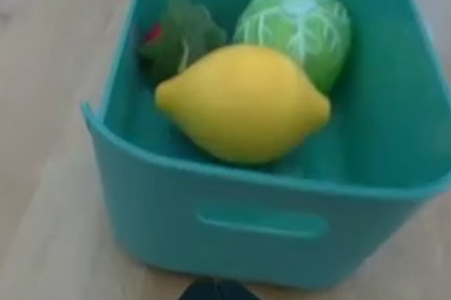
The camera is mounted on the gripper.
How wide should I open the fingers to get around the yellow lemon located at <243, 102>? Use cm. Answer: 4.6
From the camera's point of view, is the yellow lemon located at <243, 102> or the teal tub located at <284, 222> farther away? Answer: yellow lemon
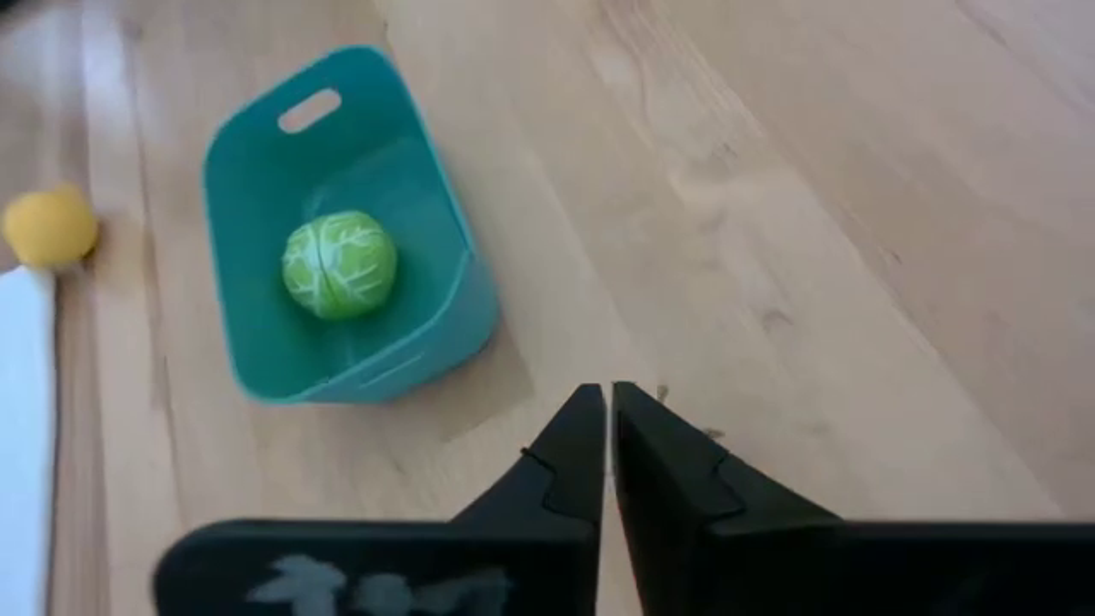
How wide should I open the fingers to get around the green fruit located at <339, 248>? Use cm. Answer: 4.8
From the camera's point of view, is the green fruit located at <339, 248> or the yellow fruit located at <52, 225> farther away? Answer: yellow fruit
